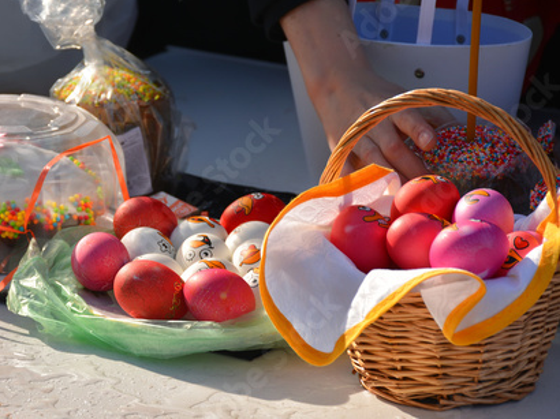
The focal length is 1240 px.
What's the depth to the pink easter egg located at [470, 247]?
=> About 87.7cm from the camera.
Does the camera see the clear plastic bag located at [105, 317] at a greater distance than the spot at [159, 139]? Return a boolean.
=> false
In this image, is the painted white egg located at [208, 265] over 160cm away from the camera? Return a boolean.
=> false
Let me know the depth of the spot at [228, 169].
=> Around 136.5cm.
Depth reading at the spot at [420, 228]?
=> Somewhere near 90.8cm.
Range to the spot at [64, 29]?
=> It's roughly 124.2cm from the lens.
